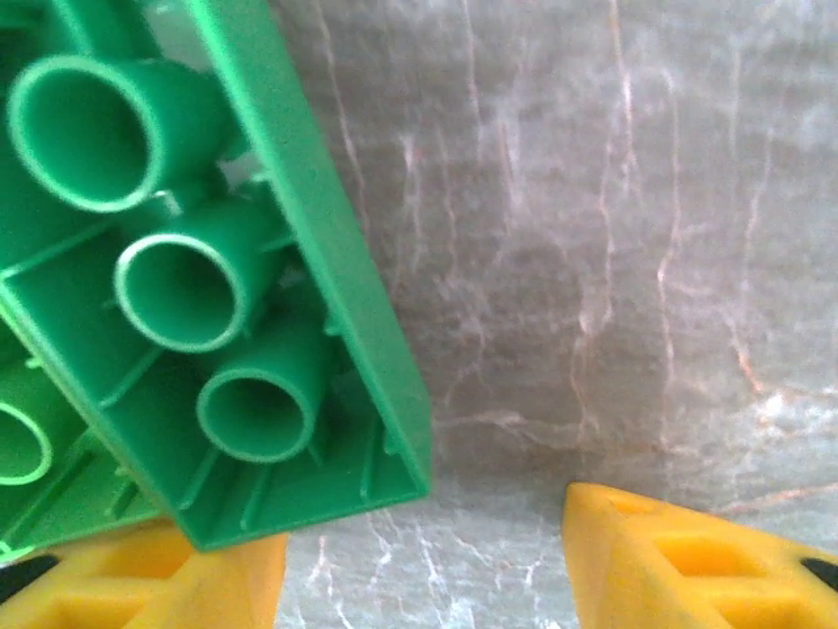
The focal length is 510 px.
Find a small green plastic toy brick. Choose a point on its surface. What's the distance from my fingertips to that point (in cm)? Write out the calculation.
Where the fingertips would meet: pixel (426, 502), depth ≈ 9.3 cm
Small green plastic toy brick: pixel (190, 282), depth ≈ 6.0 cm
Forward = object depth − fingertip depth = 6.0 − 9.3 = -3.3 cm
Right of the fingertips ≈ -2.8 cm
Down from the fingertips ≈ -3.8 cm
Straight-line distance = √(forward² + right² + down²) = √((-3.3)² + (-2.8)² + (-3.8)²) = 5.8 cm
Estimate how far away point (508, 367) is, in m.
0.08
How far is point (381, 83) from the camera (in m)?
0.06
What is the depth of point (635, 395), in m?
0.08
